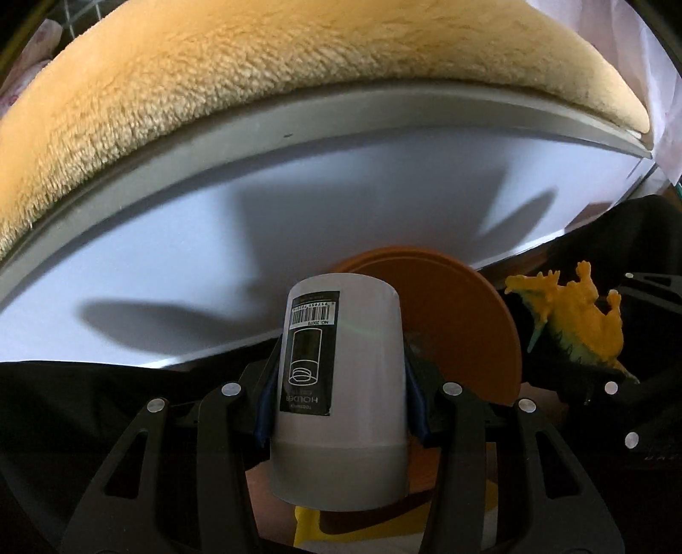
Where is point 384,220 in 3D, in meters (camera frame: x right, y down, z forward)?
(0.034, -0.047, 0.214)

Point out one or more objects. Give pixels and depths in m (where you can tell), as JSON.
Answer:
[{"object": "brown bin", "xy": [465, 333], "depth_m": 0.293}, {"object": "yellow plush blanket", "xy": [213, 85], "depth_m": 0.052}, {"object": "white plastic holder", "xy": [341, 375], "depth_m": 0.071}, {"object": "dinosaur", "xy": [584, 324]}, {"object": "white side panel", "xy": [213, 239], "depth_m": 0.161}]

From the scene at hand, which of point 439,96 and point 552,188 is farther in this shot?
point 552,188

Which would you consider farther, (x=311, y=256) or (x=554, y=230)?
(x=554, y=230)

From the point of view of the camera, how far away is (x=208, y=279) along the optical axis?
0.203 meters

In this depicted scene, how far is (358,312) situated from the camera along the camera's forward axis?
83mm

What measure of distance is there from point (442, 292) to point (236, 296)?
22.8cm

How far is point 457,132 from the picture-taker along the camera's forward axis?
13.8cm

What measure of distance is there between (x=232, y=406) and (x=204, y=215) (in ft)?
0.379

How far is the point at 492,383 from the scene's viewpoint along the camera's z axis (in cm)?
24.5

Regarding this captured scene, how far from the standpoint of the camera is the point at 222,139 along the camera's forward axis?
0.259 feet

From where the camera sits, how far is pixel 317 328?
3.13 inches

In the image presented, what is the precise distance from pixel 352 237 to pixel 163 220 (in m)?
0.151

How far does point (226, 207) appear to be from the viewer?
0.141 meters

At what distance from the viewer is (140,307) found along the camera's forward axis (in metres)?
0.196

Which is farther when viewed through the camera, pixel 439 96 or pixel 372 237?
pixel 372 237

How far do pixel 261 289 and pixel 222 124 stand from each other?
19.8cm

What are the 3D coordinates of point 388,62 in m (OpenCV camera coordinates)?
(0.015, -0.070, 0.064)
